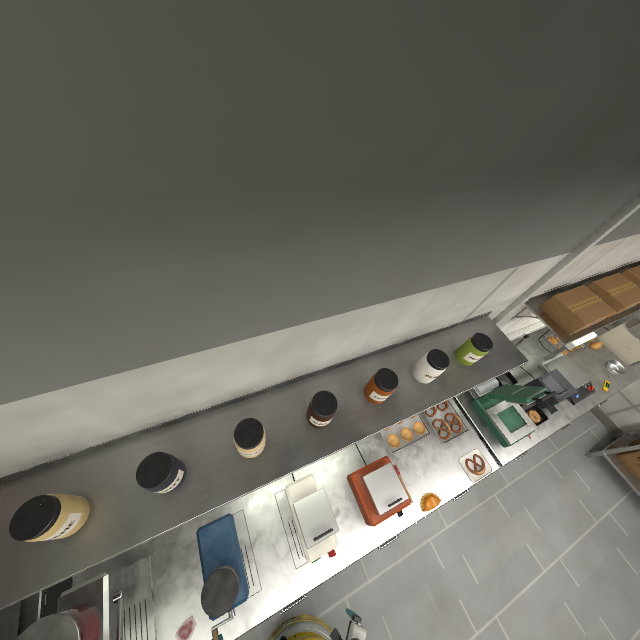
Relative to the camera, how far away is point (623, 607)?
2.16 metres

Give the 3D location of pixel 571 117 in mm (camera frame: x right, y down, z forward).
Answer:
(467, -376, 501)

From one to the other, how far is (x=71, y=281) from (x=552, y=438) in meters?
4.04

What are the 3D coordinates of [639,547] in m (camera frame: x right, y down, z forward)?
(2.873, 2.046, 2.424)

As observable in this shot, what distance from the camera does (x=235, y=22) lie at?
0.783 ft

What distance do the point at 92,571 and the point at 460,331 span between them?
202.7 cm

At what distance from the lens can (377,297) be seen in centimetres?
75.5

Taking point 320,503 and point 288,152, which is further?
point 320,503

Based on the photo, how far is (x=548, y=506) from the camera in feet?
8.22

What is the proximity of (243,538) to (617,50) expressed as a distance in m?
1.98

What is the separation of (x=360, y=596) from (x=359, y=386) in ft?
6.47

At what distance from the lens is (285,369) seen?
896mm

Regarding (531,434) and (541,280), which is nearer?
(541,280)

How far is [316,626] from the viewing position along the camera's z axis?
1.70 meters

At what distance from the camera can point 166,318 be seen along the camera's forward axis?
0.49 meters

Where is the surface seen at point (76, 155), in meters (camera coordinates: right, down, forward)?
(-0.240, -0.162, 0.266)

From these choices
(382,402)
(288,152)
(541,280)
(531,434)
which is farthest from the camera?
(531,434)

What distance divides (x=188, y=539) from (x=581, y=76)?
2.04 m

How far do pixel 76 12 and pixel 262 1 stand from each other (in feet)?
0.47

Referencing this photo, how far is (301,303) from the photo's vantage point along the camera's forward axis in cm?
62.7

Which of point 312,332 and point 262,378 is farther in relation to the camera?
point 262,378

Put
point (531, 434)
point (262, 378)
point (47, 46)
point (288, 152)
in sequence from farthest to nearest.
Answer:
point (531, 434) > point (262, 378) > point (288, 152) > point (47, 46)

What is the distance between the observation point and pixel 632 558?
236.5cm
